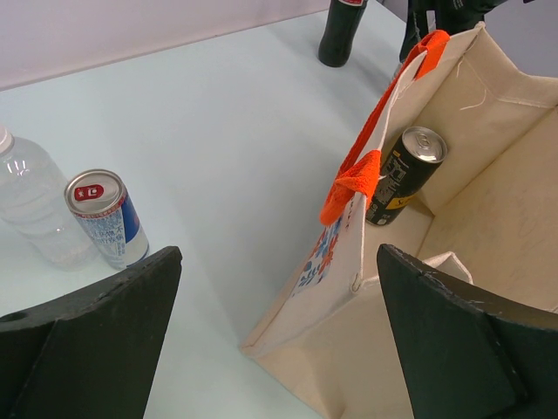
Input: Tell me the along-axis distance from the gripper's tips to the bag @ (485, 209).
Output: Around 163 mm
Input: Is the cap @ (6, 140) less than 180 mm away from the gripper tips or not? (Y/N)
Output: N
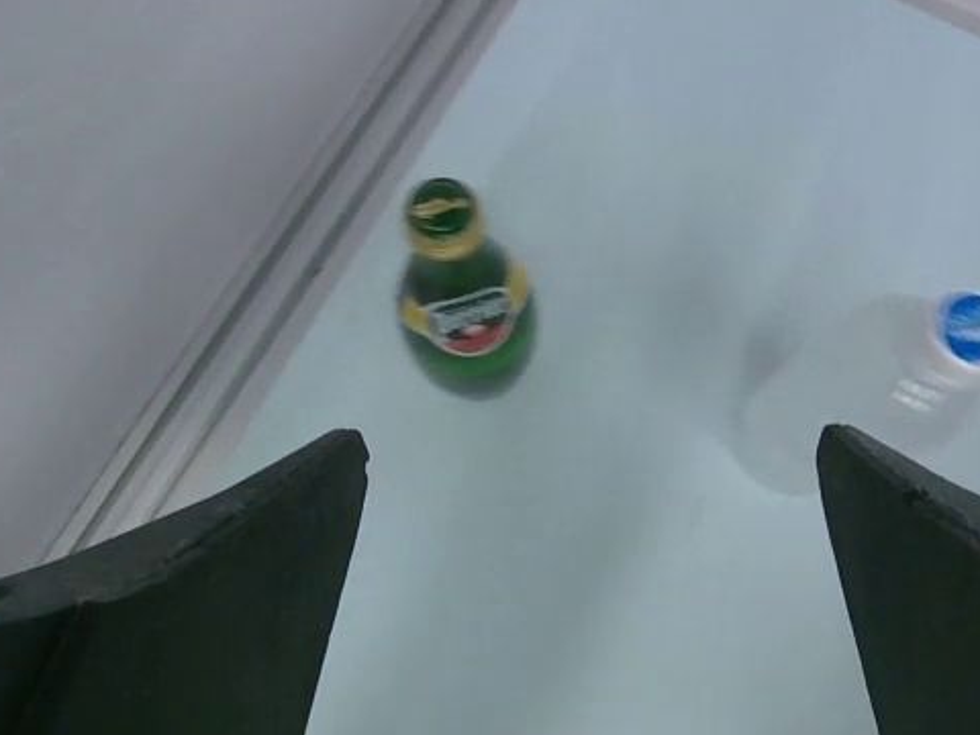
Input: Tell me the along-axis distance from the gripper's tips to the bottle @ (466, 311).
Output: Around 143 mm
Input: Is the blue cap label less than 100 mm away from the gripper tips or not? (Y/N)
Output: N
